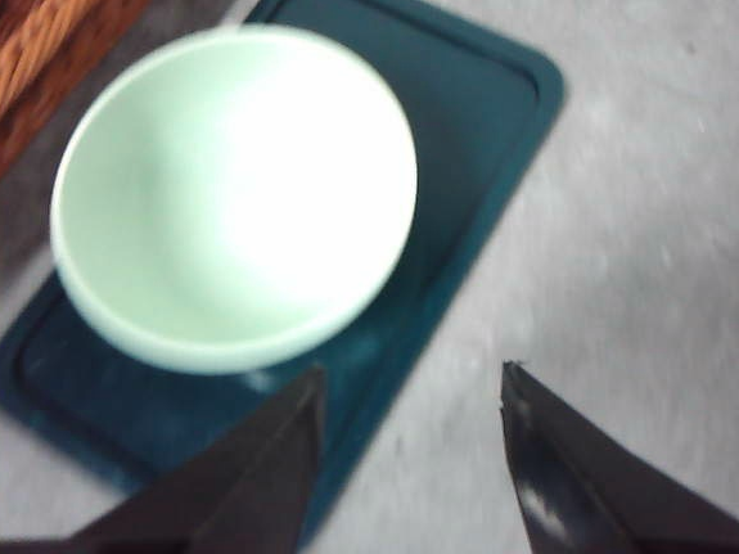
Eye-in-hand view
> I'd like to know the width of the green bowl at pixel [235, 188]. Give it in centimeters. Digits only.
13.3
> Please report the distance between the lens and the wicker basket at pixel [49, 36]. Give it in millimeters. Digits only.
240
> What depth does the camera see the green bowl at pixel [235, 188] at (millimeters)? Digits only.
267
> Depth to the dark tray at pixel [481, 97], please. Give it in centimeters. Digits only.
28.4
